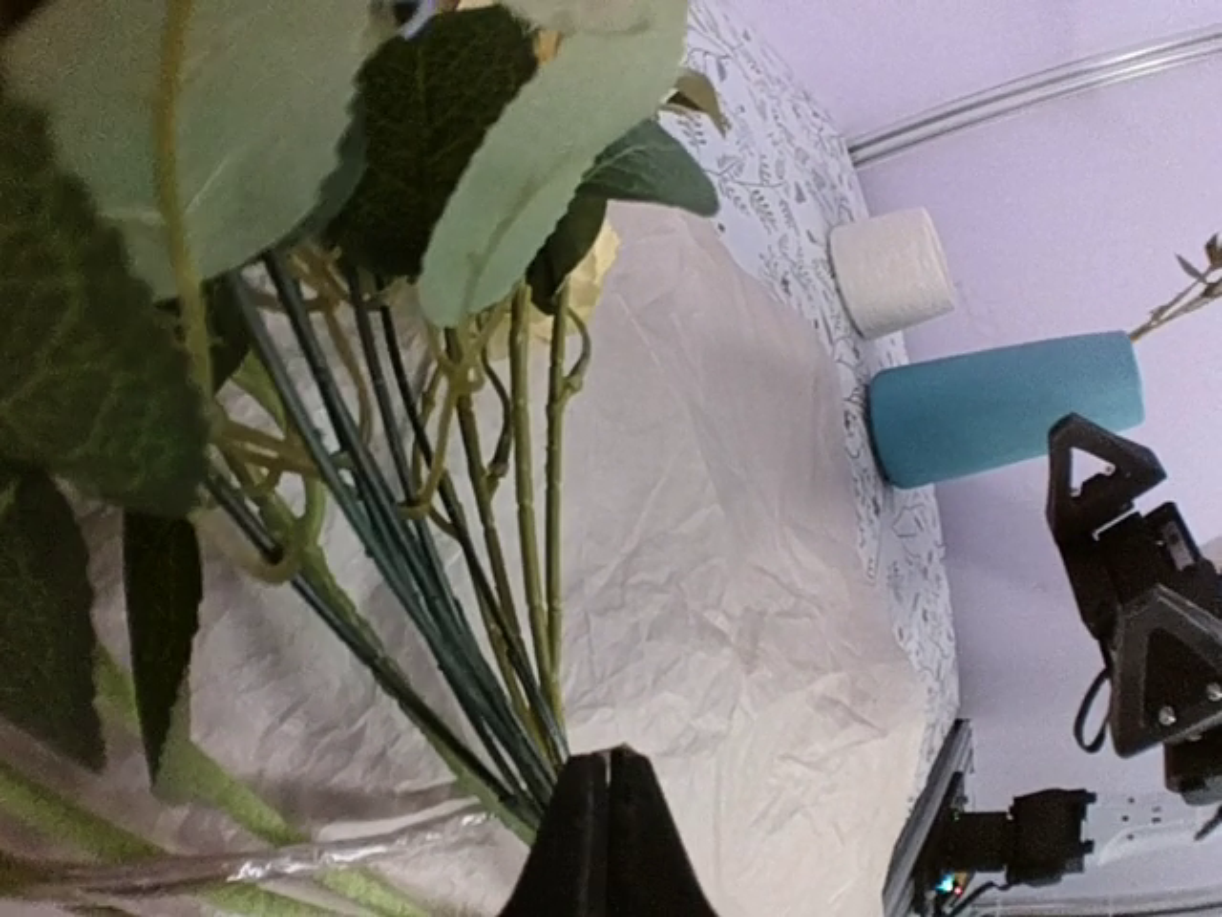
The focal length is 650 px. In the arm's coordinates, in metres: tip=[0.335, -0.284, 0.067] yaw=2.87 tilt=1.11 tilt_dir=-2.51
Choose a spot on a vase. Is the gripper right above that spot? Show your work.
Vase: at (965, 415)
Spot straight below the gripper: (397, 741)
Gap right in the picture ≈ 0.386 m
Gap up in the picture ≈ 0.179 m
Picture right, in the arm's axes = (cos(yaw), sin(yaw)) = (cos(2.87), sin(2.87)) = (-0.963, 0.268)
Picture up, in the arm's axes = (-sin(yaw), cos(yaw)) = (-0.268, -0.963)
Move = gap right · picture right + gap up · picture up = 0.386 · (-0.963, 0.268) + 0.179 · (-0.268, -0.963) = (-0.420, -0.069) m
Goal = tip + move = (0.335, -0.284) + (-0.420, -0.069) = (-0.085, -0.353) m
Distance to move = √((-0.420)² + (-0.069)²) = 0.426 m
Lined up (within 0.02 m)? 0.426 ≥ 0.02, so no
